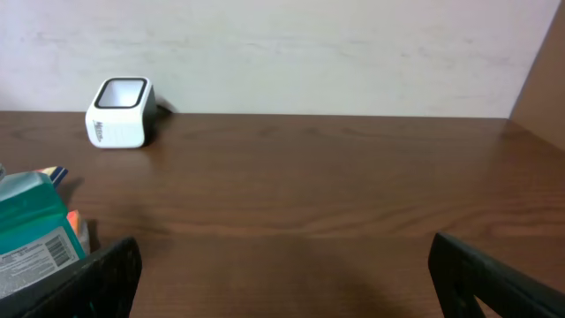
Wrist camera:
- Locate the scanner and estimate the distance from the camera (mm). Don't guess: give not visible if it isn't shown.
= (120, 113), 437 mm
